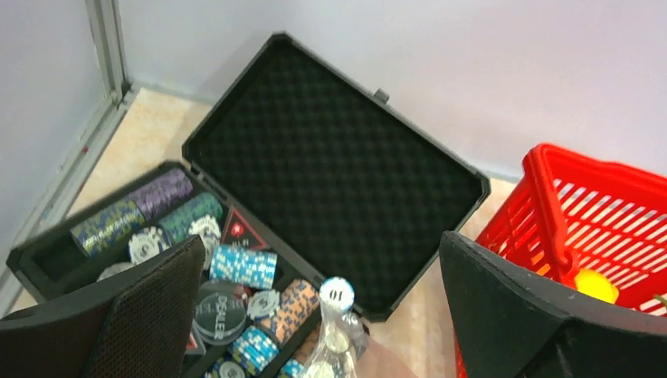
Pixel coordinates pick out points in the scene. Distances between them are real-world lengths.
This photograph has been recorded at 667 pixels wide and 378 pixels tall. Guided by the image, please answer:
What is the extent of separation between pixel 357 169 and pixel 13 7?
0.402m

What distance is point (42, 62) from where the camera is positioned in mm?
453

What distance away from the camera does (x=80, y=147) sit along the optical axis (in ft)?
1.849

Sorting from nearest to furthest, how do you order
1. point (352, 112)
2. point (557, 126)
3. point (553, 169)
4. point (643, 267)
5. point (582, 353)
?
point (582, 353) < point (553, 169) < point (352, 112) < point (643, 267) < point (557, 126)

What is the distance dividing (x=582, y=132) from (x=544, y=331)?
74.3cm

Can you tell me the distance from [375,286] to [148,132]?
1.314 feet

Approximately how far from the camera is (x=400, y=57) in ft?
1.969

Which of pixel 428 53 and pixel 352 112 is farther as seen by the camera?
pixel 428 53

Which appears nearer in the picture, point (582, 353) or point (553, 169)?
point (582, 353)

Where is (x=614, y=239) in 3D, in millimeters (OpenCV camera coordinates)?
(366, 66, 514)

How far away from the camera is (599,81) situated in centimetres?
61.3

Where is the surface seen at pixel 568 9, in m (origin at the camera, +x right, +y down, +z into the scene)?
(0.318, -0.243, 0.533)

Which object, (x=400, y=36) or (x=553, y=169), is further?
(x=400, y=36)

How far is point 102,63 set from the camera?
59.8 cm

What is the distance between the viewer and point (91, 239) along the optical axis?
1.300 ft

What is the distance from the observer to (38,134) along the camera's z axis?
477 mm

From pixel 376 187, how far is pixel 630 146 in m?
0.542

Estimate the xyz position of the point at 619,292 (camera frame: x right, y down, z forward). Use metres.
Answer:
(0.399, 0.144, 0.550)

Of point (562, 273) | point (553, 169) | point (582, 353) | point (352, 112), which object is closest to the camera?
point (582, 353)

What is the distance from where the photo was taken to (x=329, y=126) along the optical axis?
0.496 metres

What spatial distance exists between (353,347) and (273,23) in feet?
1.477

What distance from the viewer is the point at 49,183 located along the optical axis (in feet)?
1.700

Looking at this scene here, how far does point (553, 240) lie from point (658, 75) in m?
0.456
